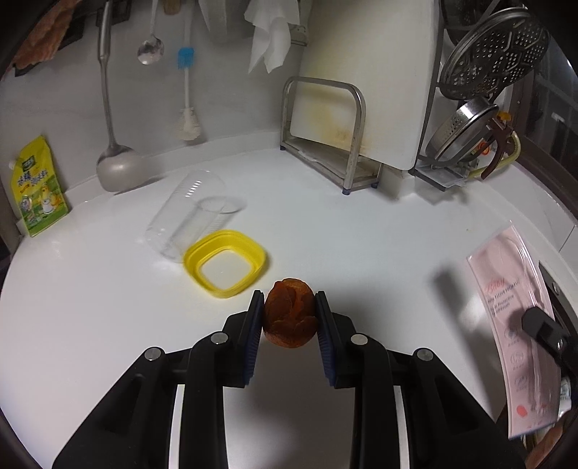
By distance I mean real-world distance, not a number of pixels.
1. Find the distance between the spot at pixel [310, 191] and the spot at pixel [268, 330]. Answer in a sentence.
It's about 26.5 centimeters.
2. Can you tell how far the spot at pixel [268, 330] is from the camera? Answer in a sentence.
Its depth is about 10.4 centimeters.
3. Which is closest to the camera between the spot at pixel [232, 261] and the spot at pixel [427, 166]? Answer in a sentence.
The spot at pixel [232, 261] is in front.
4. what depth is the spot at pixel [324, 218] at
Tell me briefly.
Looks like 28.5 centimeters.
5. How far does the spot at pixel [310, 191] lie from the point of view of this shot? Answer in a sentence.
It's 33.5 centimeters away.
6. Can you measure the spot at pixel [232, 261] to the spot at pixel [324, 218]? Tell me briefly.
Roughly 13.1 centimeters.
7. Could you work out the distance between the spot at pixel [466, 279] and the spot at pixel [414, 329]? Tell me briefly.
About 12.9 centimeters apart.
